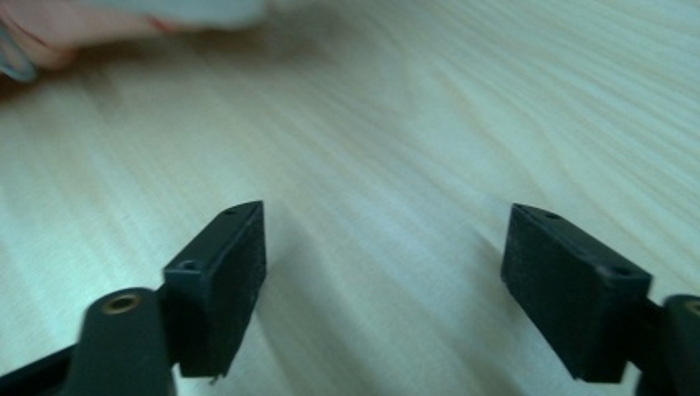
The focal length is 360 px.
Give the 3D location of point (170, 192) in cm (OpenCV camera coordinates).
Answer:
(-5.9, -0.2, 11.8)

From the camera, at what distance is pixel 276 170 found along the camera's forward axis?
12.1 cm

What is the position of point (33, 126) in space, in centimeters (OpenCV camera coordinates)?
(-11.5, -2.6, 13.0)

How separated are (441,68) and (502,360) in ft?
0.347

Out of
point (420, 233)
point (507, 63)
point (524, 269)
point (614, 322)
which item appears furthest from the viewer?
point (507, 63)

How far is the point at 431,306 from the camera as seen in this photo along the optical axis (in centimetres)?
10.2

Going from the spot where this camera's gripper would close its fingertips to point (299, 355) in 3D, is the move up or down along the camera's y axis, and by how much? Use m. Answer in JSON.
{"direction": "down", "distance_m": 0.036}

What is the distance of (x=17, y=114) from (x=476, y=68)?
0.175 m

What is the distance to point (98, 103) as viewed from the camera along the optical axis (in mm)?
135

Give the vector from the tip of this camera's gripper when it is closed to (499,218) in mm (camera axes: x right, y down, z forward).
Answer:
(39, 0, 1)

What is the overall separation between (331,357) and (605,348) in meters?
0.062

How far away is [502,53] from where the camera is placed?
0.476 ft

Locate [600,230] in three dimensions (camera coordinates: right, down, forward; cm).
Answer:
(7.9, 1.0, 11.2)

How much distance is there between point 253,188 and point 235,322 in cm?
5.5

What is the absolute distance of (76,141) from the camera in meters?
0.127

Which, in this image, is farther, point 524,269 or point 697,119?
point 697,119

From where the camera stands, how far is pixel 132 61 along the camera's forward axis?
0.144 m

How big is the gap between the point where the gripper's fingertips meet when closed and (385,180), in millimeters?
15

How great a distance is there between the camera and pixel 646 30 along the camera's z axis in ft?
0.494

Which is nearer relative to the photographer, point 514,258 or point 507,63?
point 514,258

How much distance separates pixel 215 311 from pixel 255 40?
122 mm

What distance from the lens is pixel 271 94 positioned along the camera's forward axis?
0.136m

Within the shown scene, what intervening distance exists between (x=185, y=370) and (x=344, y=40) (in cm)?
13.1

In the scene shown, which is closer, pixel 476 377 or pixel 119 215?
pixel 476 377

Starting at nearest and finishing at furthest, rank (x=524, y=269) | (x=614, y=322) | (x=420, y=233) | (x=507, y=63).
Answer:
(x=614, y=322) < (x=524, y=269) < (x=420, y=233) < (x=507, y=63)

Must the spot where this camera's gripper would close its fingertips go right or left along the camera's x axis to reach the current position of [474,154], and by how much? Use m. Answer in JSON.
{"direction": "right", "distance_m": 0.035}

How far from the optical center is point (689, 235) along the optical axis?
0.111 meters
